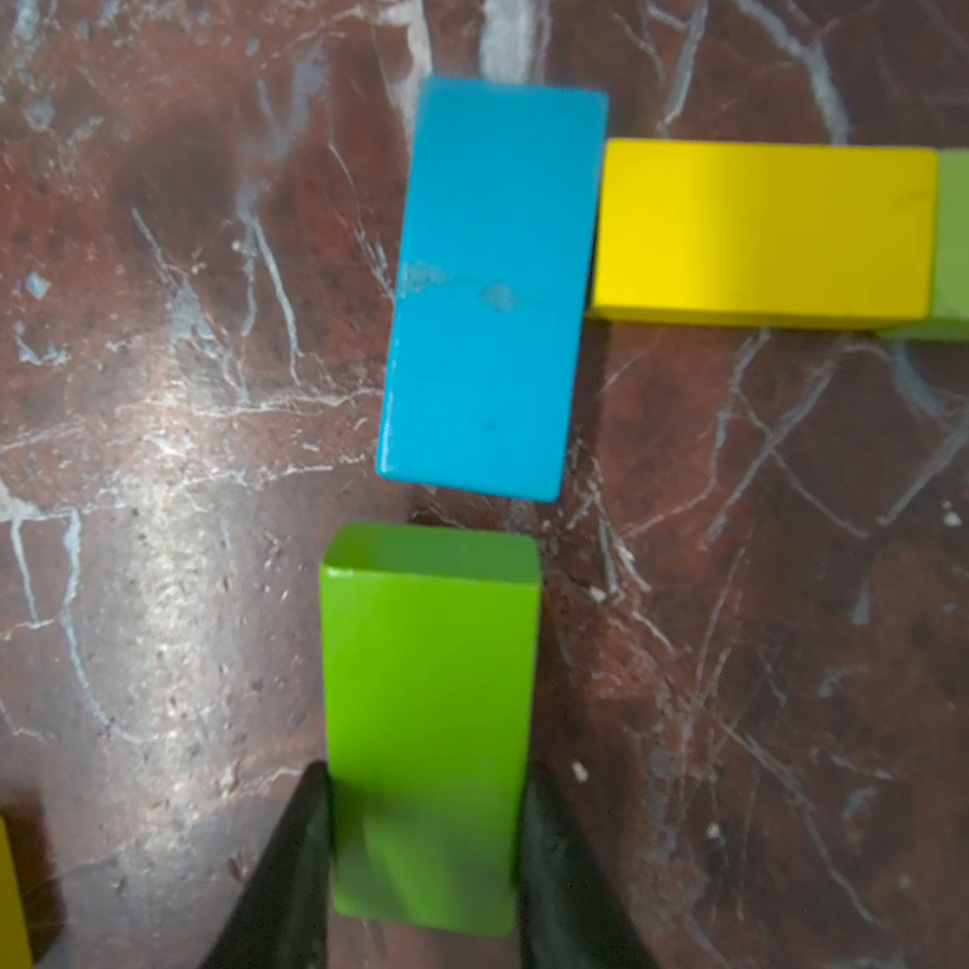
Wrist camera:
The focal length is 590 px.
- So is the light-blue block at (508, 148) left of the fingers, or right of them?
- The lateral correction needed for the light-blue block at (508, 148) is to the right.
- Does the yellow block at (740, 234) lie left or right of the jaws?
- Relative to my fingers, the yellow block at (740, 234) is on my right.
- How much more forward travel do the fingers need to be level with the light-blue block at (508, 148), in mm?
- The along-axis distance from the fingertips to the light-blue block at (508, 148) works out to 38 millimeters.
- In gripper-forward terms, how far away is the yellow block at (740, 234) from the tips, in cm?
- Along the gripper's pointing direction, the yellow block at (740, 234) lies ahead of the fingertips by 3.3 centimeters.
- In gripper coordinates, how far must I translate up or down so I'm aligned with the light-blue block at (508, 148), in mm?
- In the gripper frame, the vertical correction needed to align with the light-blue block at (508, 148) is 87 millimeters up.
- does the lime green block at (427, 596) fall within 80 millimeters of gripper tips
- yes
